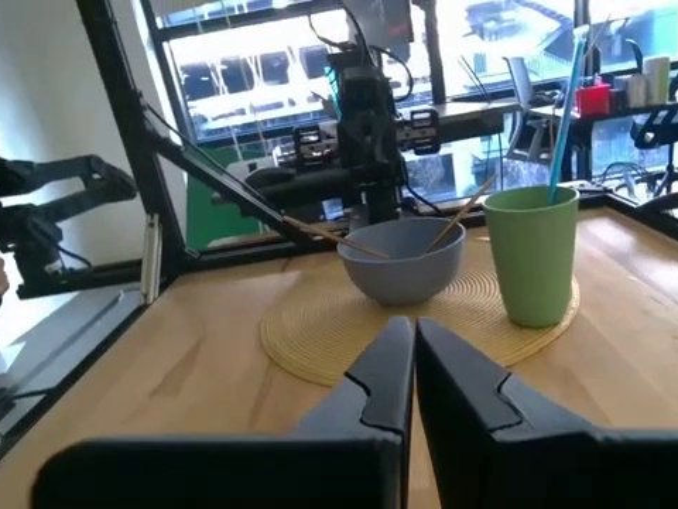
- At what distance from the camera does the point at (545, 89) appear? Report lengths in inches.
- 132.6 inches.
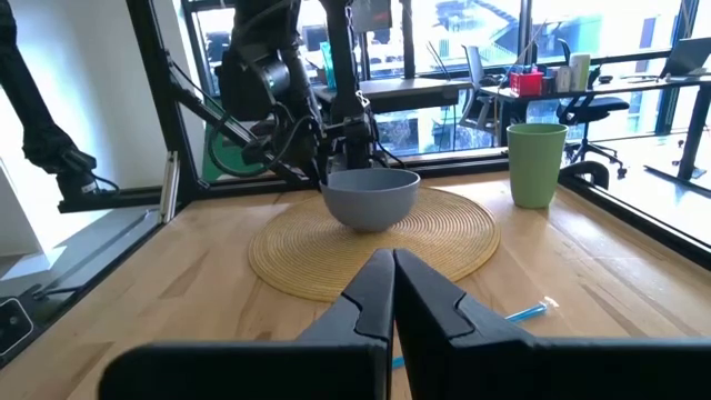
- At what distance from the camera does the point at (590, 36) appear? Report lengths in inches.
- 132.0 inches.
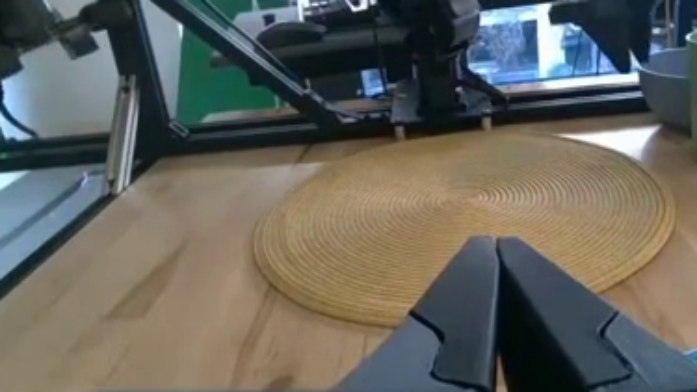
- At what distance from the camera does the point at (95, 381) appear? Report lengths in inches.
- 15.8 inches.
